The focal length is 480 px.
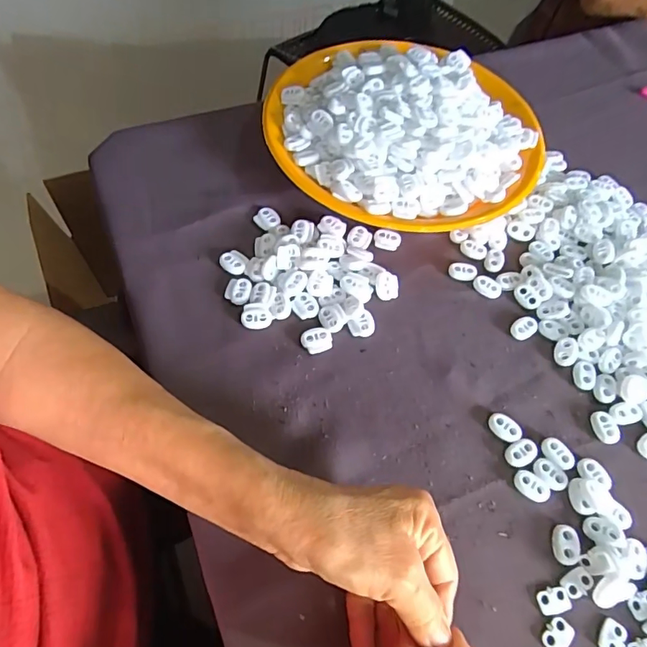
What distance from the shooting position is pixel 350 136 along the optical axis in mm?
396

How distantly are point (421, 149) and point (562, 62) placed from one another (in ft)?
1.01

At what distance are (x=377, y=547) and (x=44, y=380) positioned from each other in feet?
0.62

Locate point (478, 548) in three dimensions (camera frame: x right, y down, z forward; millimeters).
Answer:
(94, 137, 295)

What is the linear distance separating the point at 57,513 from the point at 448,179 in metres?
0.36

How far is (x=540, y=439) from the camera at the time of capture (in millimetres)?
334

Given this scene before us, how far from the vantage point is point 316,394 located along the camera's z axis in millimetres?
334

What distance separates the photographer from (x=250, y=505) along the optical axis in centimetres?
22.6

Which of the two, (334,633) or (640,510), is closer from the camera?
(334,633)

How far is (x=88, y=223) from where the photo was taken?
0.76 metres

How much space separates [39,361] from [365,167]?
270 millimetres

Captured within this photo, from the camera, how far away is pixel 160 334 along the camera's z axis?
0.35 metres

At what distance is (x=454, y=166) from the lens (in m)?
0.40

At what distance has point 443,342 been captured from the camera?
36.5cm

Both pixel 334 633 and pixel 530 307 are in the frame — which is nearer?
pixel 334 633

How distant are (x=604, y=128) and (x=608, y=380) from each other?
1.039 ft

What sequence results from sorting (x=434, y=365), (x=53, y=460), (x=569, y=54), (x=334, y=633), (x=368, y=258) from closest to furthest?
1. (x=334, y=633)
2. (x=53, y=460)
3. (x=434, y=365)
4. (x=368, y=258)
5. (x=569, y=54)

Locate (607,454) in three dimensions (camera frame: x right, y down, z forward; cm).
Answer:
(19.3, 8.9, 33.2)

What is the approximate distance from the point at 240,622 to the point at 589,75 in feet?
2.10

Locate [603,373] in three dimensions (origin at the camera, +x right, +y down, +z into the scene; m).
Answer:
(0.205, 0.036, 0.359)

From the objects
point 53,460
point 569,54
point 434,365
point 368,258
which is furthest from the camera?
point 569,54

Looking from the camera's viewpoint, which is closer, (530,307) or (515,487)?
(515,487)

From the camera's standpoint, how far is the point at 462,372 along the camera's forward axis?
1.159 feet
